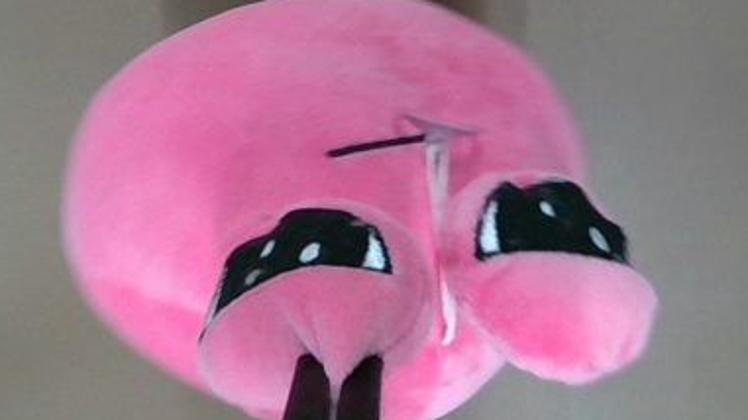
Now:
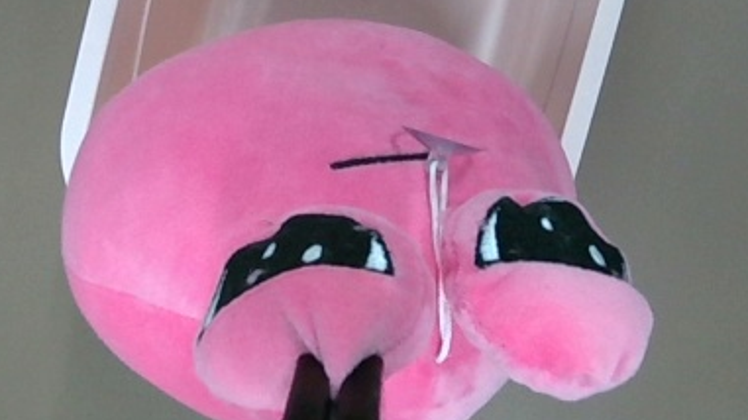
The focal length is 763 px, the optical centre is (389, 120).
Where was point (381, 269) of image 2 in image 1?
moved
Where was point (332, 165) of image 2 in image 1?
moved
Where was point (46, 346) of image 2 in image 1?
hidden
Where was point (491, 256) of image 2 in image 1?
moved
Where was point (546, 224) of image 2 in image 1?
moved
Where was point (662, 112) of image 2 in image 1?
out of view
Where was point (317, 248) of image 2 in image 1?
moved
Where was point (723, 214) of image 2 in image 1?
out of view
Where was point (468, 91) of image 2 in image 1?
moved
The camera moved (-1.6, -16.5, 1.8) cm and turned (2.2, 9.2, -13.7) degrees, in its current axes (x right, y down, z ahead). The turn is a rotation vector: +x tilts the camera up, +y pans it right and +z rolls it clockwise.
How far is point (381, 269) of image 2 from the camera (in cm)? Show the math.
Match in image 1: it moved, so can't triangulate
Depth ≈ 18.7 cm
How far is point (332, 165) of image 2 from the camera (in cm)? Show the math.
Match in image 1: it moved, so can't triangulate
Depth ≈ 22.7 cm
